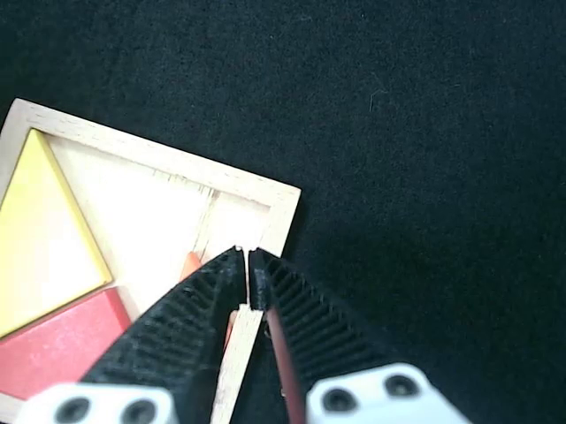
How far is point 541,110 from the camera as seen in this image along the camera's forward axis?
0.17m

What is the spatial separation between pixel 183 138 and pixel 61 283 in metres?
0.07

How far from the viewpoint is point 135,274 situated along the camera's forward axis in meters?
0.16

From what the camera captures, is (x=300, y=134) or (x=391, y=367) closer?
(x=391, y=367)

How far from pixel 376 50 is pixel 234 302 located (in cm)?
12.3

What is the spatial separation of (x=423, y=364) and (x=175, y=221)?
0.376 ft

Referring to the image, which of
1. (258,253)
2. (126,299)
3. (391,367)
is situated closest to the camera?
(391,367)

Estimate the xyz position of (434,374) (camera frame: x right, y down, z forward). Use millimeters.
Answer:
(62, 68, 161)

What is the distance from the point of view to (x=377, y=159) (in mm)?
168

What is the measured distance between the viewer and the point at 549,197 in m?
0.17

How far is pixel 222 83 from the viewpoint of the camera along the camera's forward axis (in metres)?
0.17

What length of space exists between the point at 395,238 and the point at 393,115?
2.06 inches

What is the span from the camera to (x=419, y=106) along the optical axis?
171 mm

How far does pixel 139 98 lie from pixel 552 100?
6.92 inches

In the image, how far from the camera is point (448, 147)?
0.17 meters

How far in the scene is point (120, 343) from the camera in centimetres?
8.9

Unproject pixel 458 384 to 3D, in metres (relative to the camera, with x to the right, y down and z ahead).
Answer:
(0.072, 0.071, 0.161)

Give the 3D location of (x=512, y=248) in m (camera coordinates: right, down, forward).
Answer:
(0.096, 0.018, 0.166)

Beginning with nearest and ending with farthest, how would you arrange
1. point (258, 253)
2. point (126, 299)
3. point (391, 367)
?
point (391, 367), point (258, 253), point (126, 299)

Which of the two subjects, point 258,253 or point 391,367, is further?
point 258,253

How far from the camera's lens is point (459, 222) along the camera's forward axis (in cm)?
16.6

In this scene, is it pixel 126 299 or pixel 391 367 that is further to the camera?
pixel 126 299

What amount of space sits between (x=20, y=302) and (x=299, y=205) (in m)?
0.11
